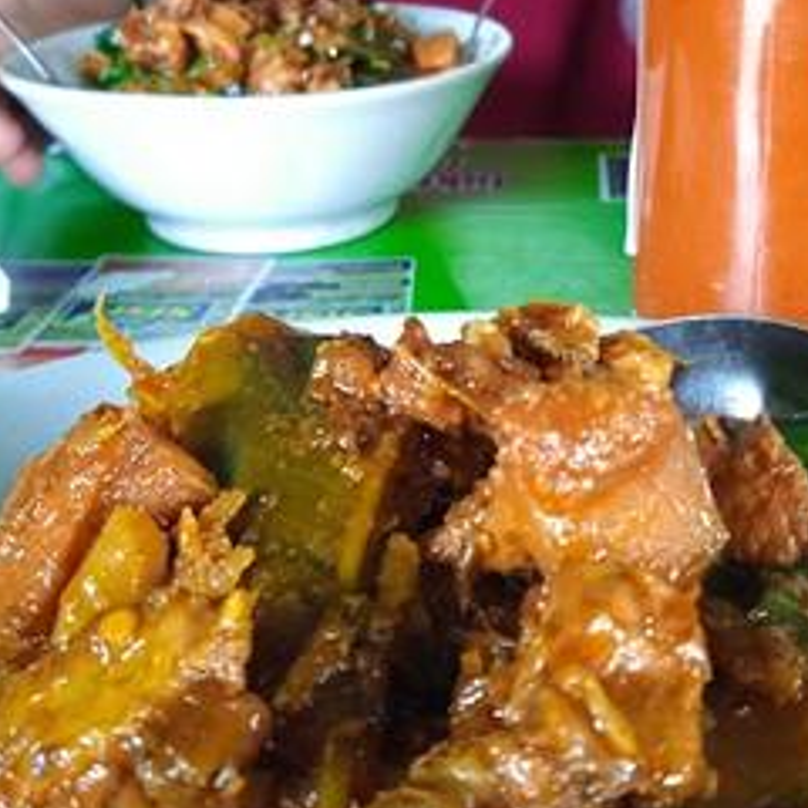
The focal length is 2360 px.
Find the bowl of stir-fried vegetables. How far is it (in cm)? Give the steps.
Position in the image: (264, 106)
Endpoints: (35, 112), (486, 85)
Size in pixels = √((486 - 35)² + (112 - 85)²) = 452 px
Real size ≈ 14.8 cm
Distance = focal length × real size / size in pixels = 2360 × 14.8 / 452 = 77.3 cm
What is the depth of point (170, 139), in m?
0.74
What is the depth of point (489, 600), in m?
0.51
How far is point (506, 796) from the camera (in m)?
0.47
